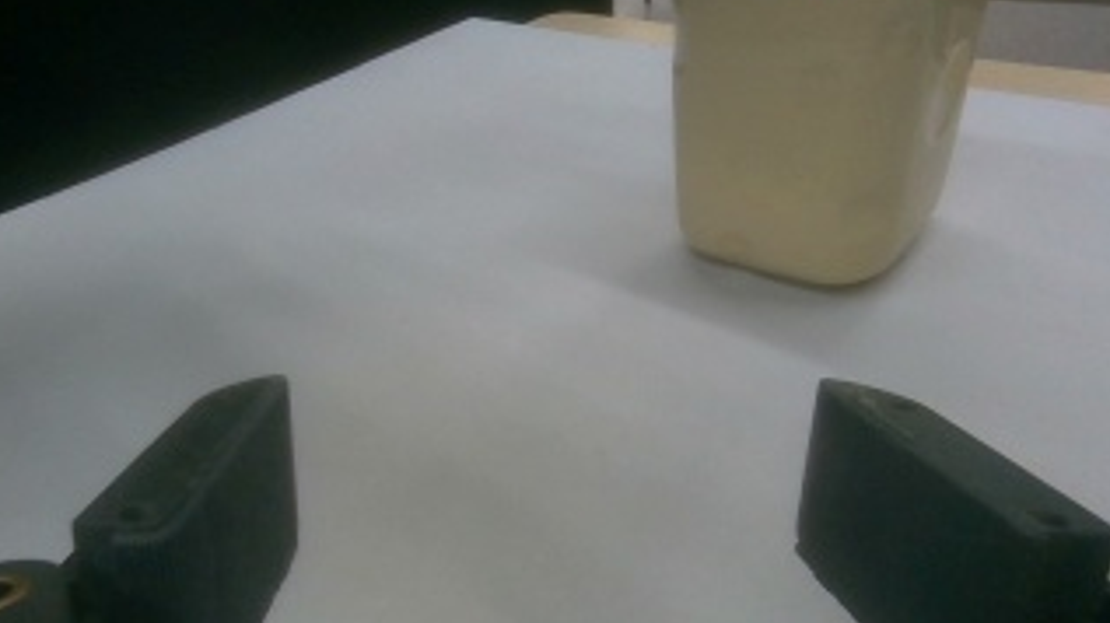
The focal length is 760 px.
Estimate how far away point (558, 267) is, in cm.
32.7
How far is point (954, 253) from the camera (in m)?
0.289
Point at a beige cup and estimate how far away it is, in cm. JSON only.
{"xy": [821, 50], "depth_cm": 22.9}
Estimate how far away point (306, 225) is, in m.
0.397
